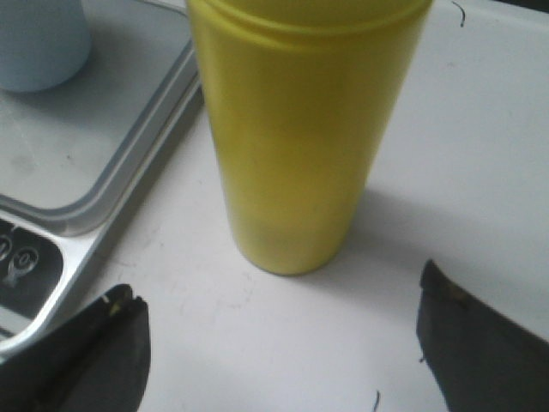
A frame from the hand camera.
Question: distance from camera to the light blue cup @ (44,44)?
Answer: 0.194 meters

